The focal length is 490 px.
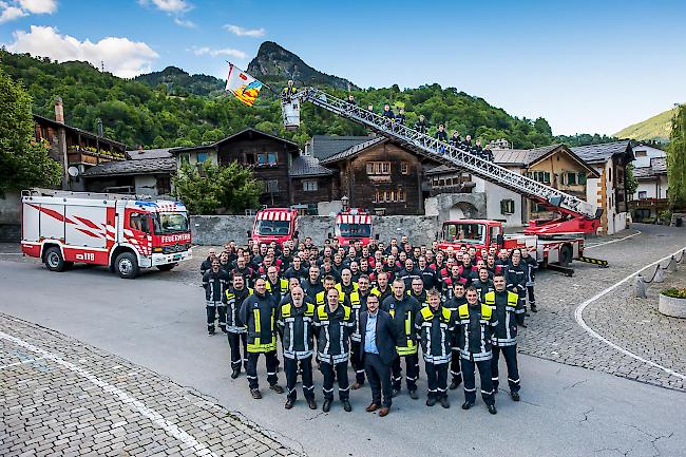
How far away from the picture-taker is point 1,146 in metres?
26.0

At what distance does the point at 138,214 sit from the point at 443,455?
1539 cm

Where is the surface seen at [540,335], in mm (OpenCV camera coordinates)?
(4590, 2473, 11383)

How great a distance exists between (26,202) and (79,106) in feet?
182

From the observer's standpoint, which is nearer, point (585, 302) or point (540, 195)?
point (585, 302)

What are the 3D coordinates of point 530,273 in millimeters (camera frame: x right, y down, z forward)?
(5082, 1231, 13312)

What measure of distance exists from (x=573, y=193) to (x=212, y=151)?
27325 mm

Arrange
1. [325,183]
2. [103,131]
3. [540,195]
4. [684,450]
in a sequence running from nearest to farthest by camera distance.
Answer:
[684,450] → [540,195] → [325,183] → [103,131]

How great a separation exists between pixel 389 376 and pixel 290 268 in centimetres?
530

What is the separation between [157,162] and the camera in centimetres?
4038

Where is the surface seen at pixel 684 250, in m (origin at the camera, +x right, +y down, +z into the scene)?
(15.51, 1.01, 22.30)

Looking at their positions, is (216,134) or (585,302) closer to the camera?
(585,302)

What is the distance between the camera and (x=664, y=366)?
30.0 ft

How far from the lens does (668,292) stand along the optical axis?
42.6 ft

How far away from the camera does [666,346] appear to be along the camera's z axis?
1034cm

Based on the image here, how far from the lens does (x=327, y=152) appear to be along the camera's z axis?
46.9 metres

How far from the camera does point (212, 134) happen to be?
6669cm

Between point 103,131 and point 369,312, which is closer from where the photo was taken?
point 369,312

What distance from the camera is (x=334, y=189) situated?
39.2m

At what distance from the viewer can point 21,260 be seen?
23.0 metres

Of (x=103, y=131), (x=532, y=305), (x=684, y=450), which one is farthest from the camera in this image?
(x=103, y=131)

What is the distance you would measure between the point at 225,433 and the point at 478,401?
3922 millimetres

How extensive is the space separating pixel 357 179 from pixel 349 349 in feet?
95.5
